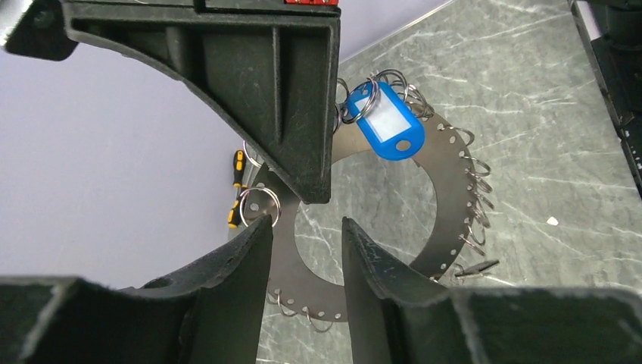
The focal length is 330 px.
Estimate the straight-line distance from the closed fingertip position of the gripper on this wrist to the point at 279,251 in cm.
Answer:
3.7

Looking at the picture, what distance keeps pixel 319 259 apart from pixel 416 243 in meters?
0.175

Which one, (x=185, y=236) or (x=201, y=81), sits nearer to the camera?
(x=201, y=81)

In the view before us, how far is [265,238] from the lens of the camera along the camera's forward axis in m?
0.123

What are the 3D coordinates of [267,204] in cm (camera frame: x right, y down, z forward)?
(-2.7, 1.0, 16.7)

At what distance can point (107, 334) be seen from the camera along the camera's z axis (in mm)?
38

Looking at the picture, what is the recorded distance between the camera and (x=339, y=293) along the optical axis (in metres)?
0.193

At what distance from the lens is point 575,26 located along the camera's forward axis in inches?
16.31

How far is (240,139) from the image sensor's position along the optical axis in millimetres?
871

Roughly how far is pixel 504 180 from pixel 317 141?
34.0 cm

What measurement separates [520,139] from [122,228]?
67.0 cm

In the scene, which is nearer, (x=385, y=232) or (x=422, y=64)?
(x=385, y=232)

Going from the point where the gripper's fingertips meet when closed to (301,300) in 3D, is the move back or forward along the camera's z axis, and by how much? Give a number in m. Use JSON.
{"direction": "forward", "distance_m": 0.042}

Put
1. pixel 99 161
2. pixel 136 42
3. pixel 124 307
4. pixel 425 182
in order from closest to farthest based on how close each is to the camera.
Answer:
pixel 124 307 < pixel 136 42 < pixel 425 182 < pixel 99 161

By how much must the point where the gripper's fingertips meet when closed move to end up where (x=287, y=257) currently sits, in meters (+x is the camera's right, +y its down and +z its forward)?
(-0.012, 0.023, 0.030)

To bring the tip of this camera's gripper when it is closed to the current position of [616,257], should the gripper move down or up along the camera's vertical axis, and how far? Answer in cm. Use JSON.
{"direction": "down", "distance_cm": 5.1}

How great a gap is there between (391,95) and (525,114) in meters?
0.356

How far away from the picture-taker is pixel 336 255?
0.527 m

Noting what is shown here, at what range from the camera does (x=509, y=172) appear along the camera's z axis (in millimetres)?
399

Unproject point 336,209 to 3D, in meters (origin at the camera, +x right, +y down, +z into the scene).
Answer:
(0.028, 0.044, 0.570)

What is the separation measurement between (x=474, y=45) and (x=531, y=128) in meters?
0.184

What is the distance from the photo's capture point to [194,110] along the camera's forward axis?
0.783 m

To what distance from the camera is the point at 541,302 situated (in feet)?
0.108

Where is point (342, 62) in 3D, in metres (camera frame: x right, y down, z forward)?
(0.050, -0.272, 0.732)

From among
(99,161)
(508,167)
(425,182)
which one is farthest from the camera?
(99,161)

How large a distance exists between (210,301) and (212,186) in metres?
0.749

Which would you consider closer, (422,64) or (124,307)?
(124,307)
